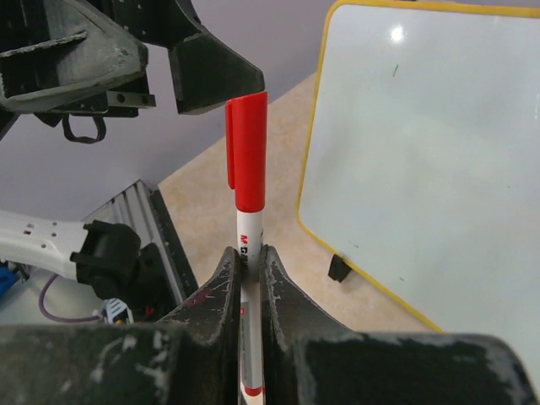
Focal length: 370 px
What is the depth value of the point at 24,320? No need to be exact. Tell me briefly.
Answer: Depth: 26 inches.
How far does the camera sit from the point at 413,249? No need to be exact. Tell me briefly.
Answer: Roughly 14 inches from the viewpoint.
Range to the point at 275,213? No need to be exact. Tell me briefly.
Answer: Around 23 inches.
